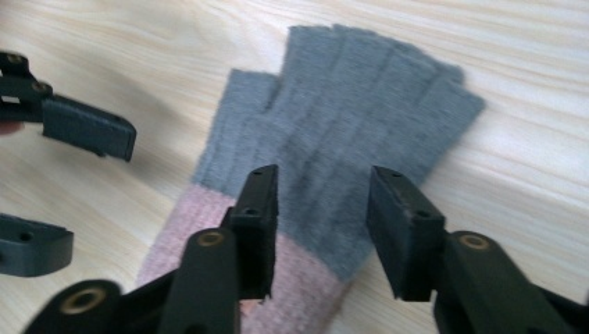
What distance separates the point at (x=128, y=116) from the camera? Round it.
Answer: 20 cm.
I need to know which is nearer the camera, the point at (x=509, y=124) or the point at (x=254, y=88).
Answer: The point at (x=509, y=124).
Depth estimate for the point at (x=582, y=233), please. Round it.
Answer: 12 cm.
